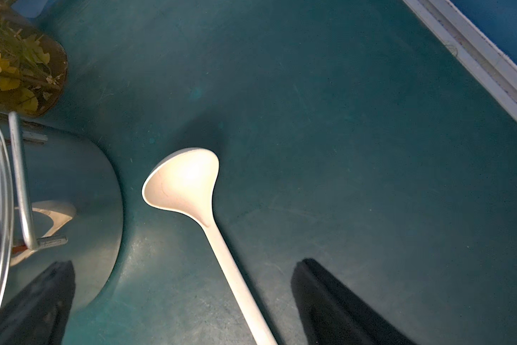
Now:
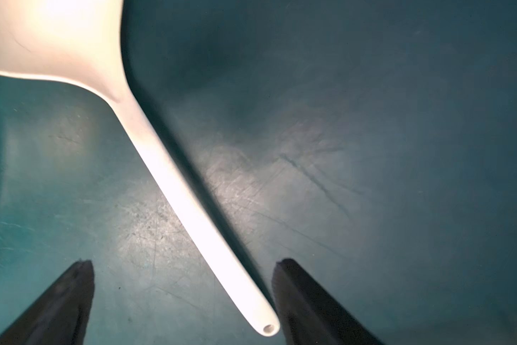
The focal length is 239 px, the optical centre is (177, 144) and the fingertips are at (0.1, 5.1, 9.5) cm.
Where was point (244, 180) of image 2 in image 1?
[282, 288]
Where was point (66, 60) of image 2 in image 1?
[187, 206]
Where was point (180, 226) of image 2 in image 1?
[239, 319]
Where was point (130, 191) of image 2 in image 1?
[206, 286]
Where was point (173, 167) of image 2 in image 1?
[237, 271]
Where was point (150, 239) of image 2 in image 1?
[217, 328]
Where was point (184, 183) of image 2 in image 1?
[244, 283]
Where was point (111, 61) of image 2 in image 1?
[206, 205]
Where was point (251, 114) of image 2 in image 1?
[284, 244]
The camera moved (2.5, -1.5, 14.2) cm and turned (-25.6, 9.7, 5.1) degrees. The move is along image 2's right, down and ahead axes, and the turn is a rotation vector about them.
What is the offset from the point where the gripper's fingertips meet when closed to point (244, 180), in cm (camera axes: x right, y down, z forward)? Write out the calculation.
Match in image 1: (282, 288)
Lens distortion: small, but non-square pixels can throw off triangulation
Estimated depth ~ 16.0 cm
Right of the camera ~ 4.5 cm
Down from the camera ~ 2.2 cm
Offset = (right, down, depth) - fingertips = (4.5, 2.2, 16.0) - (0.1, 5.1, 9.5) = (4.4, -2.9, 6.5) cm
If I closed now, would that point be between the fingertips? no
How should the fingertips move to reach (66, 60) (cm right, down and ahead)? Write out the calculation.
Match in image 1: (187, 206)
Lens distortion: small
With the camera's turn undone = (187, 206) rotated by (25.6, -9.7, -5.1) degrees = (147, 98)
Parallax in x = 147 - 66 = 81 px
Pixels from centre = 147 - 177 = -30 px
Depth = (focal length * move right - pixels from centre * move ahead) / parallax = (239 * 2.5 - (-30) * 14.2) / 81 = (597.5 - (-426)) / 81 = 1023.5 / 81 = 12.6 cm
Right of the camera ~ -5.9 cm
Down from the camera ~ -4.1 cm
Offset = (right, down, depth) - fingertips = (-5.9, -4.1, 12.6) - (0.1, 5.1, 9.5) = (-6.0, -9.2, 3.1) cm
If I closed now, would that point be between the fingertips? no
